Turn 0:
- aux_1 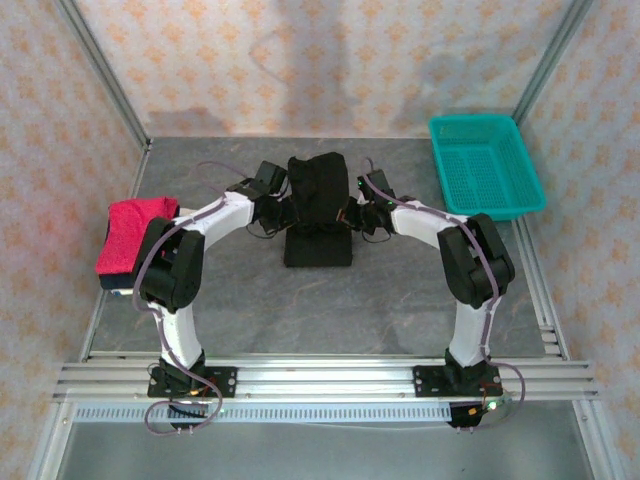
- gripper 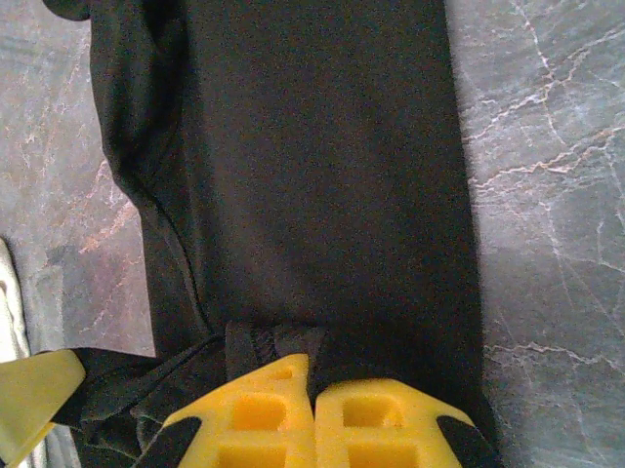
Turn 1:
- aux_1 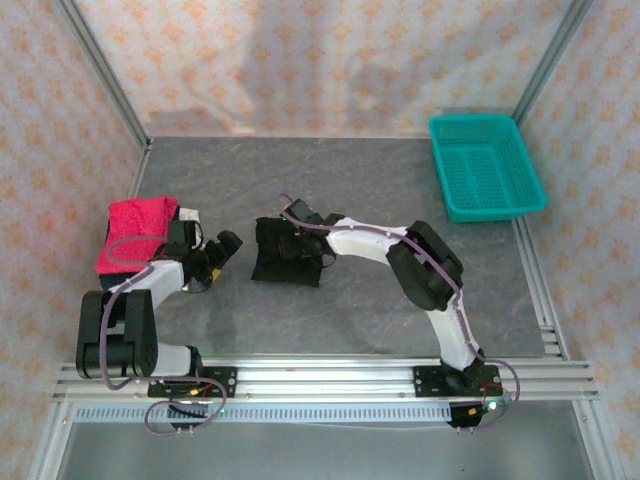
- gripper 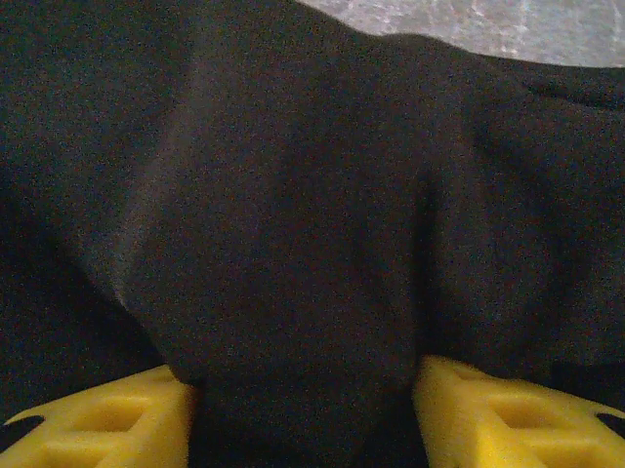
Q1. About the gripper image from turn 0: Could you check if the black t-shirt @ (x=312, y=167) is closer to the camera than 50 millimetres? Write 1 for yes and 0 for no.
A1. 0

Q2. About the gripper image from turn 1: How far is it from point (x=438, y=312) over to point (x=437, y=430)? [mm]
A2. About 25 millimetres

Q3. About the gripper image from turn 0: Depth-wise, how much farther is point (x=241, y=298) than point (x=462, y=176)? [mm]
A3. About 54 millimetres

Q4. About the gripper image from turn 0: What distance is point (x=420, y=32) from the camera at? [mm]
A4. About 112 millimetres

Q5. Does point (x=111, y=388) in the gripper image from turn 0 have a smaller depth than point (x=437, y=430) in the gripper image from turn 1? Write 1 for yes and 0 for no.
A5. 0

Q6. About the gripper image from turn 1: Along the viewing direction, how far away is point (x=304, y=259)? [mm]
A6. About 78 millimetres

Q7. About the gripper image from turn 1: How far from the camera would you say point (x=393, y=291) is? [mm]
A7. About 81 millimetres

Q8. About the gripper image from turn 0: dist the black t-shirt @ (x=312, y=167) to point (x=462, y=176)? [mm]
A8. About 51 millimetres

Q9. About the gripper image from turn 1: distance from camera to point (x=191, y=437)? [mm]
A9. About 77 millimetres

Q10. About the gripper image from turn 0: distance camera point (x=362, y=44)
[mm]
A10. About 121 millimetres

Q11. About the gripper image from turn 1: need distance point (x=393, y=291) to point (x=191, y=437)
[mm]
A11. About 51 millimetres

